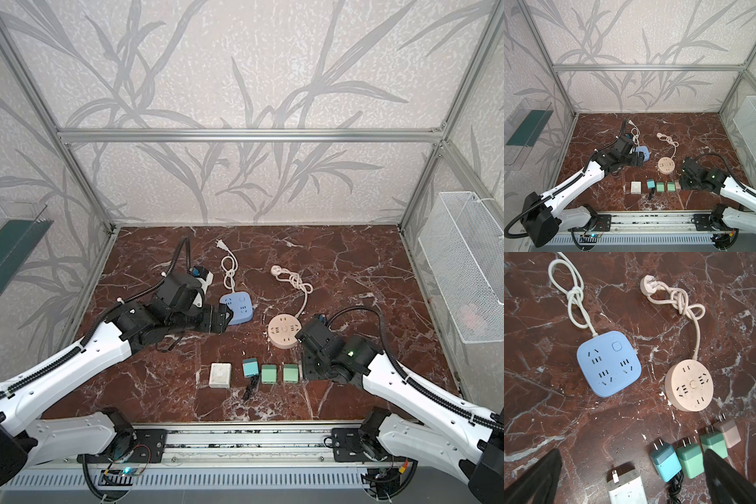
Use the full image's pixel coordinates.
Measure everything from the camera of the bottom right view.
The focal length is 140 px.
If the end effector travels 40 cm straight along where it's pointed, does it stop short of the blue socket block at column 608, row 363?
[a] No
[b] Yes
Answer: a
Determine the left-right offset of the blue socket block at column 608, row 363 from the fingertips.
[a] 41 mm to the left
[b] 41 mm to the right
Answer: a
